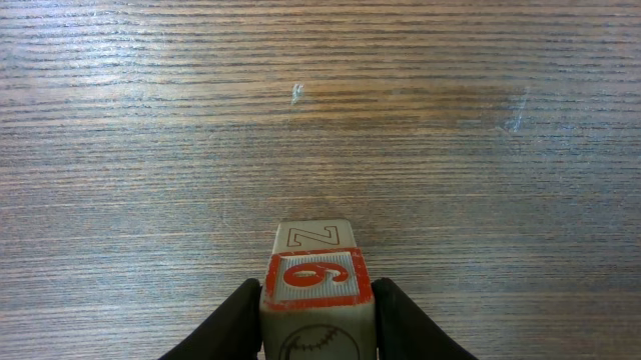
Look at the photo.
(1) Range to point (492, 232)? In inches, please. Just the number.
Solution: 5.5
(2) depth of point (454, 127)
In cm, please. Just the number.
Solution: 12.8
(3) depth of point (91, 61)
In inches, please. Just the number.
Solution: 4.6
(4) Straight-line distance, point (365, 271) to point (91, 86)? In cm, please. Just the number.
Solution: 11.9
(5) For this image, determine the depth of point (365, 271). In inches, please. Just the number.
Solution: 3.6
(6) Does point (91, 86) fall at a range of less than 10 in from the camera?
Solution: yes
